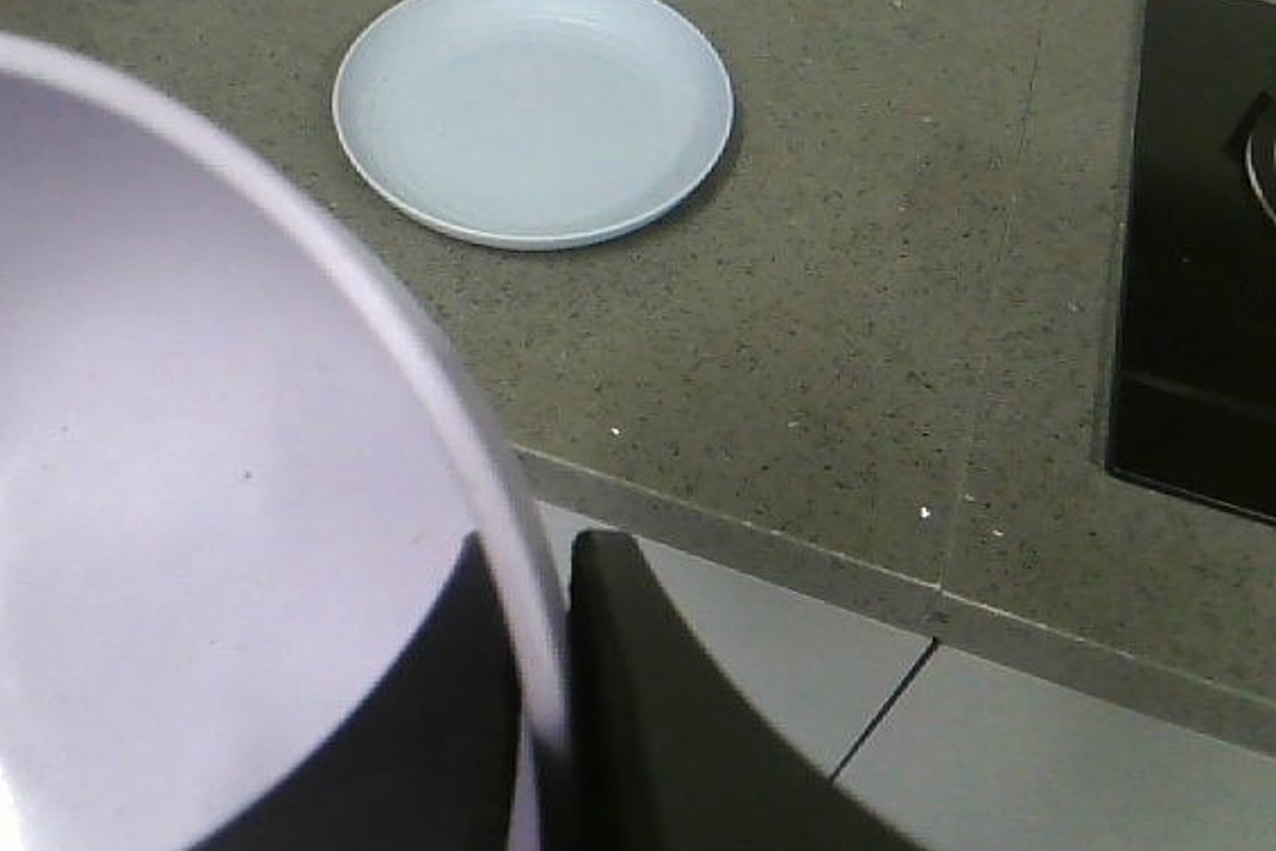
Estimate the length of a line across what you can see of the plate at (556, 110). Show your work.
Actual size ≈ 22.0 cm
Endpoints: (333, 110), (732, 110)
Size in pixels = 732 - 333 = 399 px
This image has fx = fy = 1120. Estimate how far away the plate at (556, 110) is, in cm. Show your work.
Depth = focal length × actual size / size in pixels = 1120 × 22.0 / 399 = 61.8 cm
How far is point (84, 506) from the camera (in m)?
0.161
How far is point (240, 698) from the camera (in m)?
0.153
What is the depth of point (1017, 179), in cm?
62.3
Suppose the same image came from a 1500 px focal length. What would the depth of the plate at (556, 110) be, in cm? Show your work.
Depth = focal length × actual size / size in pixels = 1500 × 22.0 / 399 = 82.7 cm
